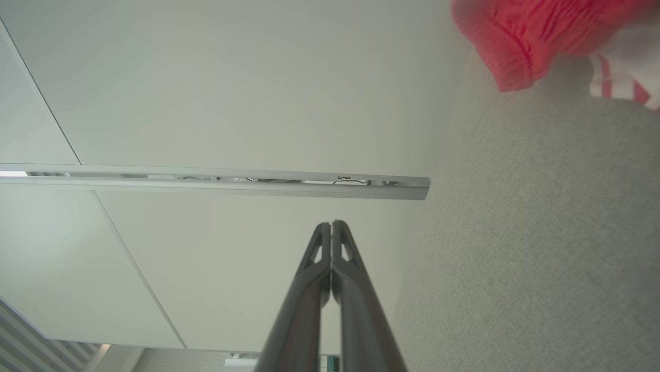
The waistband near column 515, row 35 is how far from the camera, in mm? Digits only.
160
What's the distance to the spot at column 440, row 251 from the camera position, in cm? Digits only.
35.7
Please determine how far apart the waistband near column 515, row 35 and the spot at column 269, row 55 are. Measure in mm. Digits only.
530
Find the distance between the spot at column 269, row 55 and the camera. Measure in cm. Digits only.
56.4
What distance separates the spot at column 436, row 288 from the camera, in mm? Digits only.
355
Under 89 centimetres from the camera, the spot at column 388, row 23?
Yes
